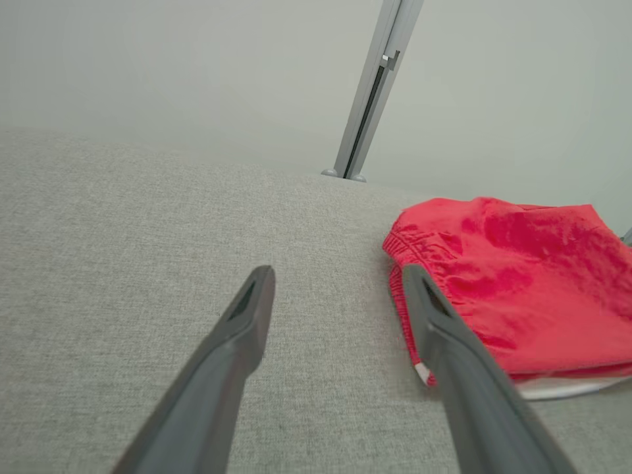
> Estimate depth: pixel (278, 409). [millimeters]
154 millimeters
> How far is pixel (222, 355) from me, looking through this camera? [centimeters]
7.3 centimeters
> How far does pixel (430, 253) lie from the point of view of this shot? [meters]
0.223 meters
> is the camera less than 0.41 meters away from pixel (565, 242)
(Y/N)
Y
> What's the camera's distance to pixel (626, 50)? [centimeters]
62.2 centimeters
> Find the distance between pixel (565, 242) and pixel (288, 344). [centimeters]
25.5 centimeters
